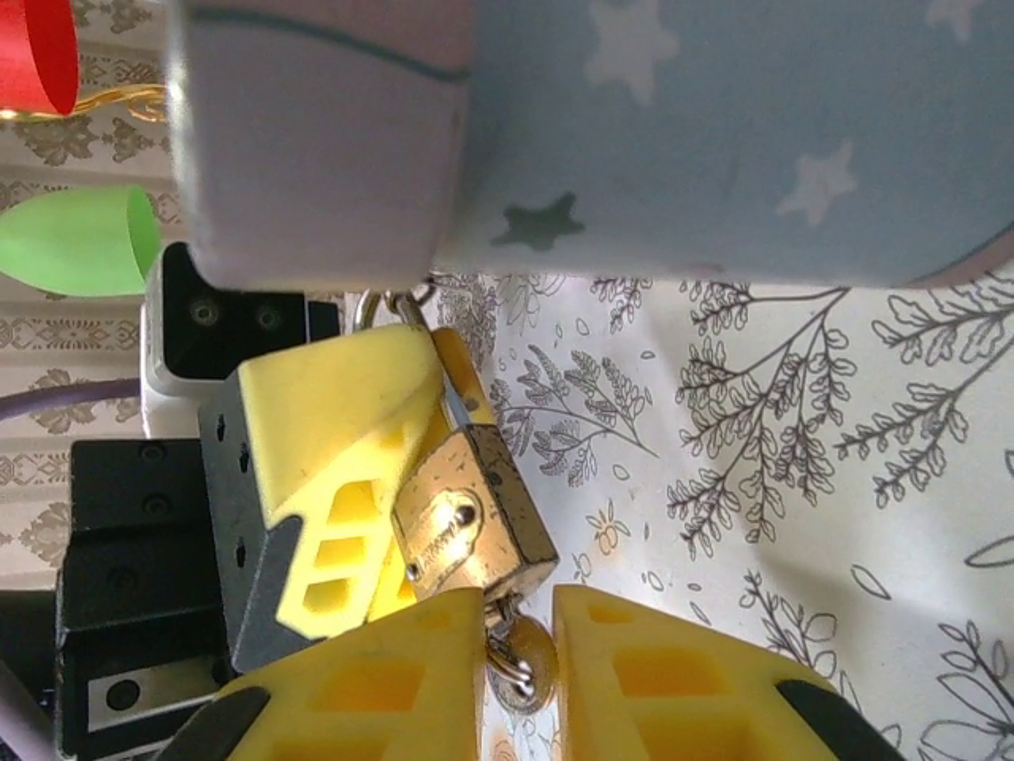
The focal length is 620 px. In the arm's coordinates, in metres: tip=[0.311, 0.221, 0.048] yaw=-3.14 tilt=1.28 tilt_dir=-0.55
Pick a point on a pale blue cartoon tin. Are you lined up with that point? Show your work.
Pale blue cartoon tin: pixel (713, 127)
Where the gripper would land if lowered vertically: (717, 591)
Gap right in the picture: about 0.057 m
Gap up in the picture: about 0.048 m
Picture right, in the arm's axes = (cos(yaw), sin(yaw)) = (cos(-3.14), sin(-3.14)) = (-1.000, -0.002)
Picture up, in the arm's axes = (-sin(yaw), cos(yaw)) = (0.002, -1.000)
Move = gap right * picture right + gap up * picture up = 0.057 * (-1.000, -0.002) + 0.048 * (0.002, -1.000) = (-0.057, -0.048) m
New position = tip + move = (0.311, 0.221) + (-0.057, -0.048) = (0.254, 0.173) m
Distance to move = sqrt((-0.057)^2 + (-0.048)^2) = 0.075 m
Lined up (within 0.02 m)? 0.075 >= 0.02, so no
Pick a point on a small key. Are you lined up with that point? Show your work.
Small key: pixel (512, 665)
Where the gripper would land if lowered vertically: (717, 591)
Gap right in the picture: about -0.006 m
Gap up in the picture: about -0.009 m
Picture right, in the arm's axes = (cos(yaw), sin(yaw)) = (cos(-3.14), sin(-3.14)) = (-1.000, -0.002)
Picture up, in the arm's axes = (-sin(yaw), cos(yaw)) = (0.002, -1.000)
Move = gap right * picture right + gap up * picture up = -0.006 * (-1.000, -0.002) + (-0.009) * (0.002, -1.000) = (0.006, 0.009) m
New position = tip + move = (0.311, 0.221) + (0.006, 0.009) = (0.317, 0.230) m
Distance to move = sqrt(0.006^2 + 0.009^2) = 0.011 m
Lined up (within 0.02 m)? 0.011 < 0.02, so yes
